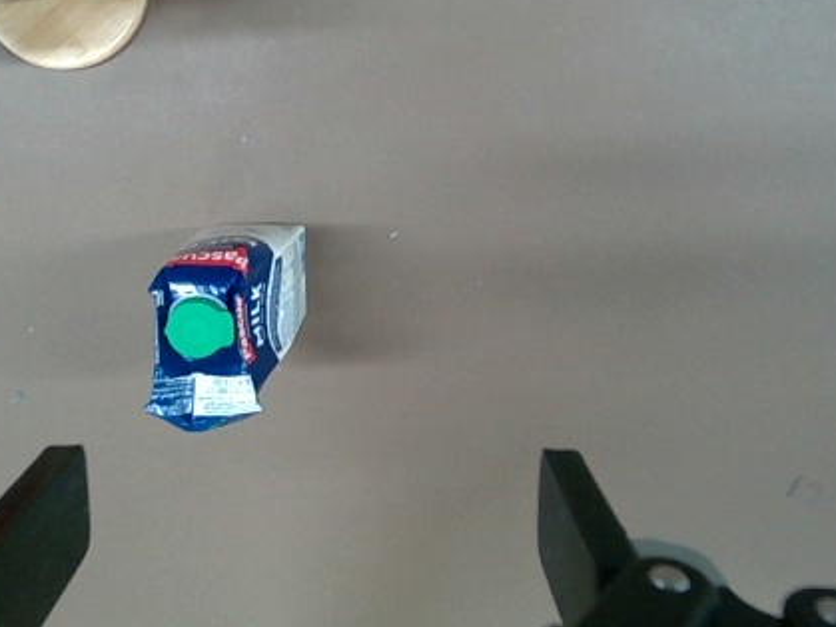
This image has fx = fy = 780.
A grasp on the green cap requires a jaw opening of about 3.5 centimetres.
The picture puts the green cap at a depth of 40.3 centimetres.
